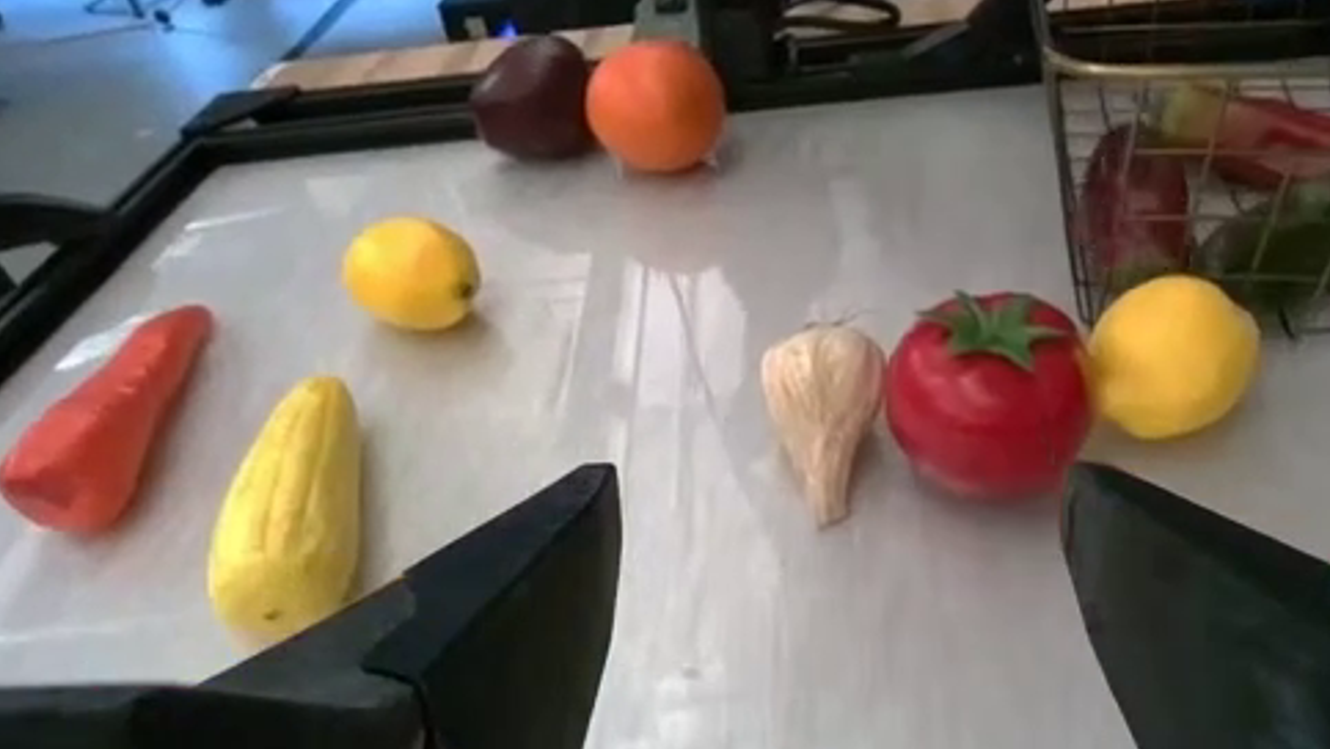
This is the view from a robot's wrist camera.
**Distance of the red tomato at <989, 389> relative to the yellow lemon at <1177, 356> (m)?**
Somewhere around 0.074 m.

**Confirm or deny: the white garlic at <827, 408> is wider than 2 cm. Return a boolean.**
True

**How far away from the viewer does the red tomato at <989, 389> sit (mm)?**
272 mm.

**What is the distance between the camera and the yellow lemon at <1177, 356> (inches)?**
11.7 in from the camera.

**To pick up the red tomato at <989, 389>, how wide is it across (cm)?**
Probably around 6.4 cm.

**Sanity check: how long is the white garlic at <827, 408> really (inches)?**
2.8 in, roughly.

